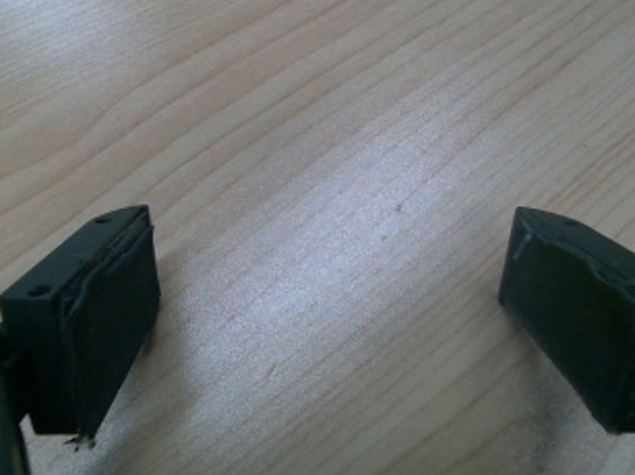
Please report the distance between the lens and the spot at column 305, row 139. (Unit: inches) 4.9 inches.
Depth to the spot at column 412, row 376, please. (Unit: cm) 9.9 centimetres.
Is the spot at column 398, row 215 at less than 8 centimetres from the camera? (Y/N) N.
